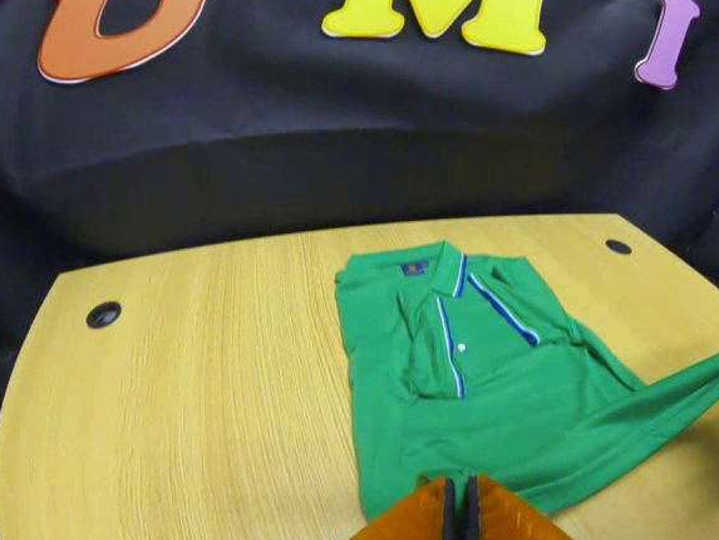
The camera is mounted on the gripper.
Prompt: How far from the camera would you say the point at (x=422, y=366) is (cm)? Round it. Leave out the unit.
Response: 37

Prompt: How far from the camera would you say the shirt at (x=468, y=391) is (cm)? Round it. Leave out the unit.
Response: 34

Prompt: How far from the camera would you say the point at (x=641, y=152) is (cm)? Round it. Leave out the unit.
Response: 62

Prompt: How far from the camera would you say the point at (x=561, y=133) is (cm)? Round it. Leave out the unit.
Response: 57

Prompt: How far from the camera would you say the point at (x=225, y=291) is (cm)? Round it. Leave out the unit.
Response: 51

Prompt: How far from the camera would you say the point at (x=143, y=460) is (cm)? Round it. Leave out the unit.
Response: 31

